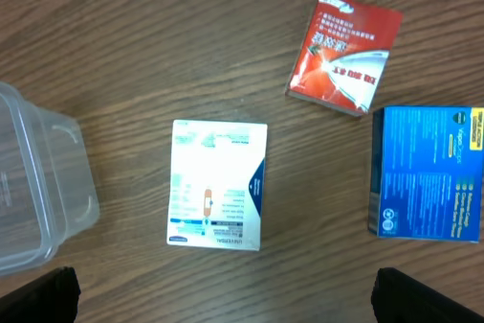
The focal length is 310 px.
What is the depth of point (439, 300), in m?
0.07
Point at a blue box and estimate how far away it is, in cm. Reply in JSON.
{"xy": [429, 138], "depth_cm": 25.6}
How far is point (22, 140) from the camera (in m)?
0.21
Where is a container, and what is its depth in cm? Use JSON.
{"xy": [8, 201], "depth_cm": 32.1}
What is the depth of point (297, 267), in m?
0.30
